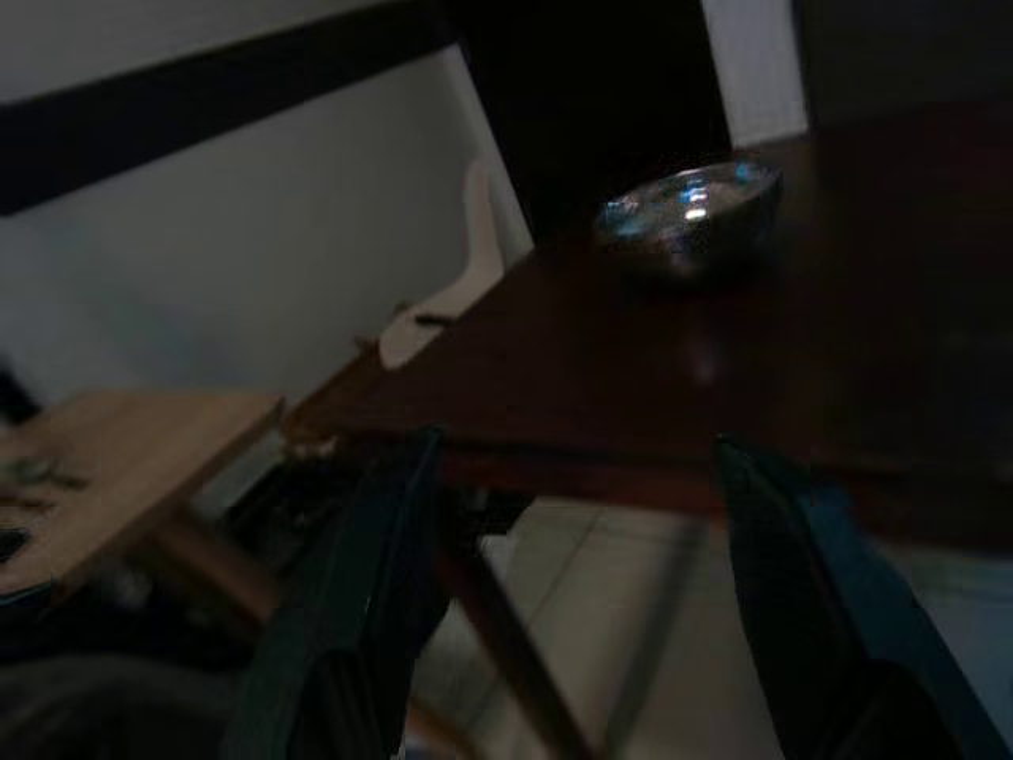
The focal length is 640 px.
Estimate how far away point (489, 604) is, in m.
0.683
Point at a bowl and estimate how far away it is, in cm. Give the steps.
Location: (701, 236)
Endpoints: (602, 243), (776, 208)
Size in pixels = sqrt((776 - 602)**2 + (243 - 208)**2) = 177 px
Real size ~ 13.9 cm
Depth = focal length * real size / size in pixels = 640 * 13.9 / 177 = 50.3 cm
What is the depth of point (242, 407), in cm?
65.6
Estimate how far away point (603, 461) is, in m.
0.374
